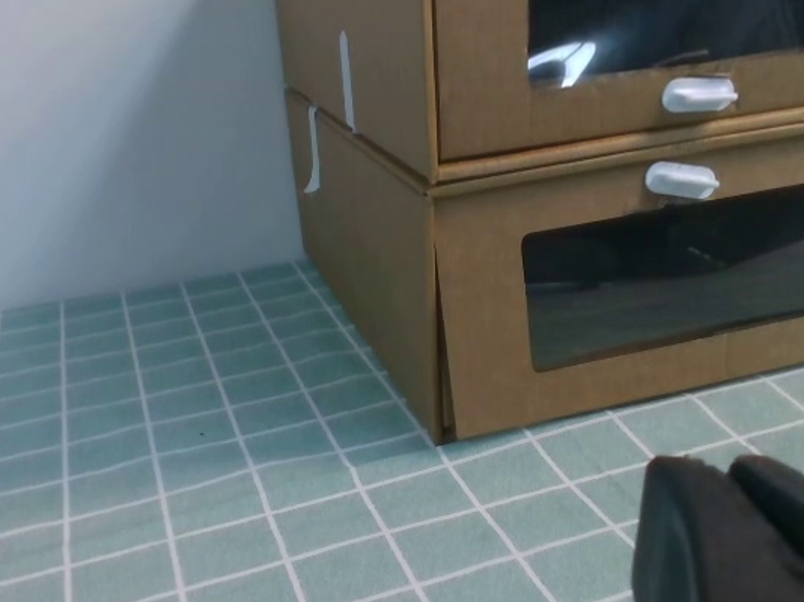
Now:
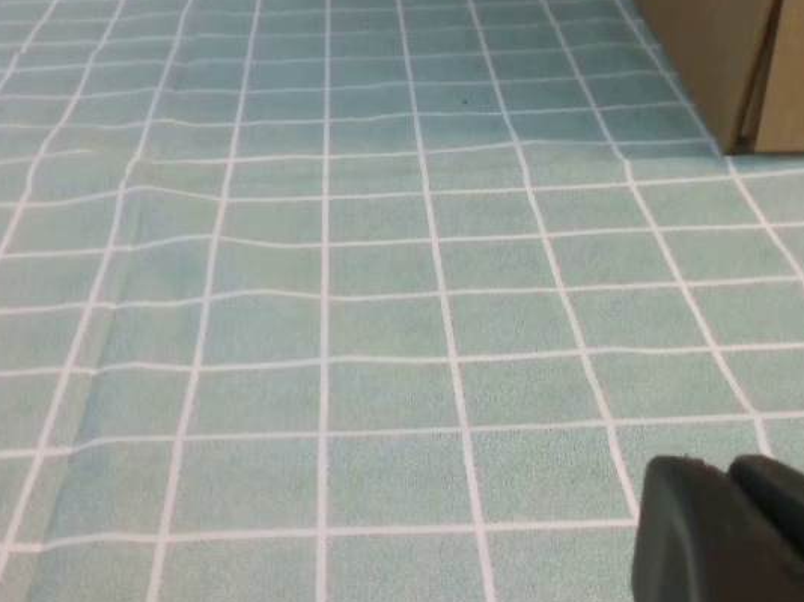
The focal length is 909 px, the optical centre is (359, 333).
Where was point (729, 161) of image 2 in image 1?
[440, 451]
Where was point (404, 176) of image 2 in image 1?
[147, 526]
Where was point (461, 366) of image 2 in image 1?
out of view
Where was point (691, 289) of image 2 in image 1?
[425, 589]
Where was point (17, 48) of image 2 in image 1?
out of view
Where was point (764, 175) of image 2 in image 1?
[471, 458]
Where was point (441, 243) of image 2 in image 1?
[189, 592]
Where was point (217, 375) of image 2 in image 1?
out of view
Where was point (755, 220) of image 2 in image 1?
[470, 504]
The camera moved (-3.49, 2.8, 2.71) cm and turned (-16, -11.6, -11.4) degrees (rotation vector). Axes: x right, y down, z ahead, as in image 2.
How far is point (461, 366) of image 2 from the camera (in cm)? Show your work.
Match in image 1: out of view, so can't triangulate
Depth by eye ≈ 32.4 cm
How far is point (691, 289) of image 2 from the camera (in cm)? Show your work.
Match in image 1: (425, 589)
Lens distortion: small
Without the rotation = (425, 589) rotated by (16, 11.6, 11.4) degrees = (582, 359)
Disparity in x = 582 - 691 = -109 px
Pixels from centre = 582 - 359 = 223 px
Depth = (focal length × move right - pixels from centre × move ahead) / disparity = (909 × (-3.49) - 223 × 2.71) / (-109) = (-3172.41 - 604.33) / (-109) = -3776.74 / (-109) = 34.6 cm
